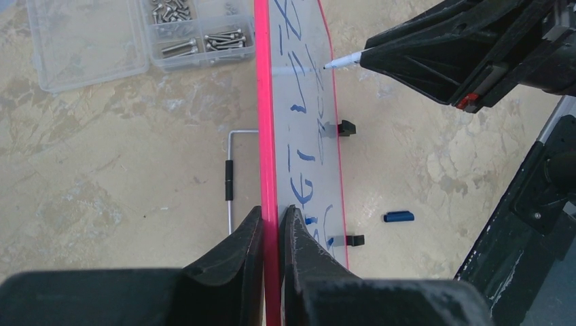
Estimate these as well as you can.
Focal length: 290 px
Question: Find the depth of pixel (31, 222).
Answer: approximately 34.6 cm

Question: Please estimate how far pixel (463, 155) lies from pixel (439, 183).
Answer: approximately 6.2 cm

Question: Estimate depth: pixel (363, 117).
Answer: approximately 42.8 cm

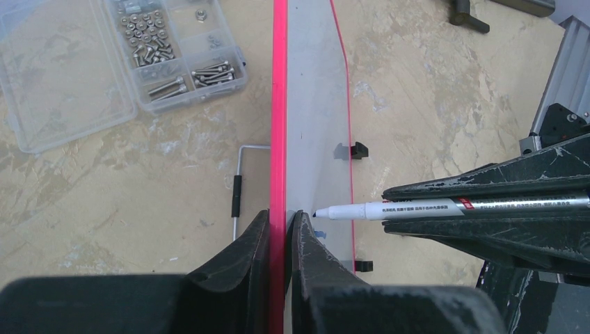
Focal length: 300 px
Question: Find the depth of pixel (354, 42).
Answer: approximately 46.0 cm

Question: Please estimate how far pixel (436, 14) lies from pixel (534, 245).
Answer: approximately 50.2 cm

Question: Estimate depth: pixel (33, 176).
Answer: approximately 34.3 cm

